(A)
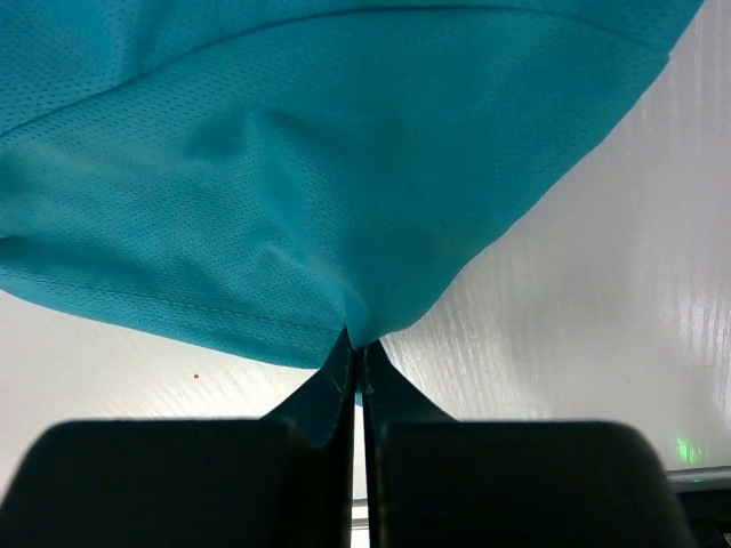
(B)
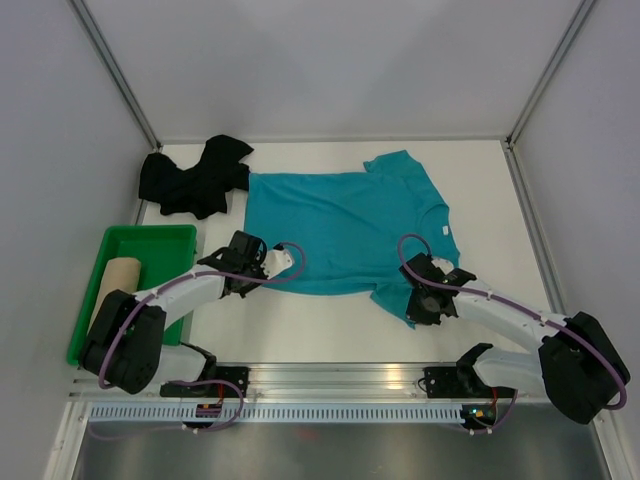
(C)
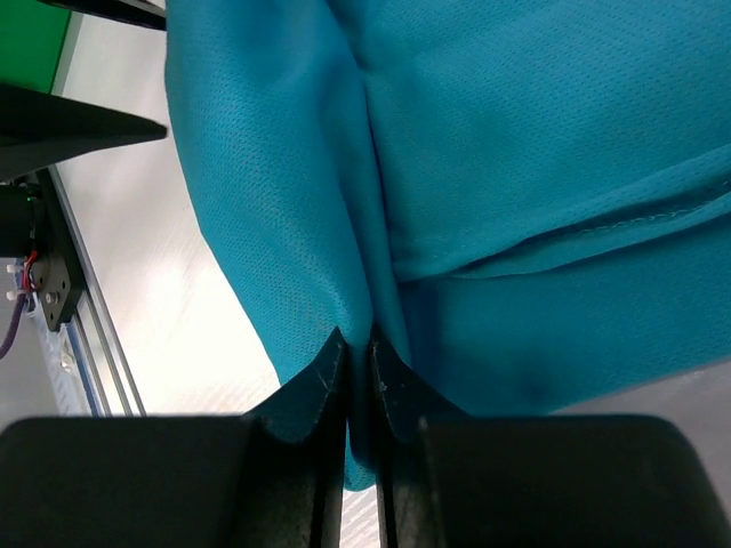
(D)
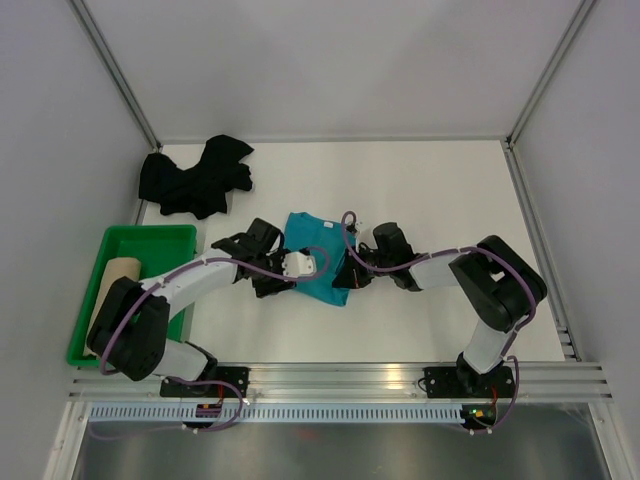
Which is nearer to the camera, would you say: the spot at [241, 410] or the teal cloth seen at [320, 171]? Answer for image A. the teal cloth seen at [320, 171]
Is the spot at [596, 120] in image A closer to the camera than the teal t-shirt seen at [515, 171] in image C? yes
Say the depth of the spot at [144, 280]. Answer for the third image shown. 11.2 inches
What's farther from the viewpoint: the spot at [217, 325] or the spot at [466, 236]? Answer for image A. the spot at [217, 325]
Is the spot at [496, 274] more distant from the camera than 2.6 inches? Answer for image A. yes
